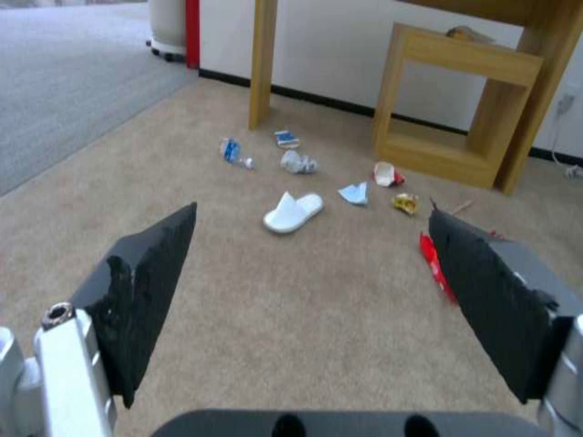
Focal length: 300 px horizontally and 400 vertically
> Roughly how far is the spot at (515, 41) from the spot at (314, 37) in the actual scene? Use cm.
I'd say 120.6 centimetres.
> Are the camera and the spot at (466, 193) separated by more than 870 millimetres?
yes
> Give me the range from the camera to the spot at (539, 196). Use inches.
59.0 inches.
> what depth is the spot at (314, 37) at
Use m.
1.918 metres.
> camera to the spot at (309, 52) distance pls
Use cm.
195.3 centimetres from the camera.
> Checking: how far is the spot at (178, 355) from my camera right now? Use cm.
Around 63.2 centimetres.
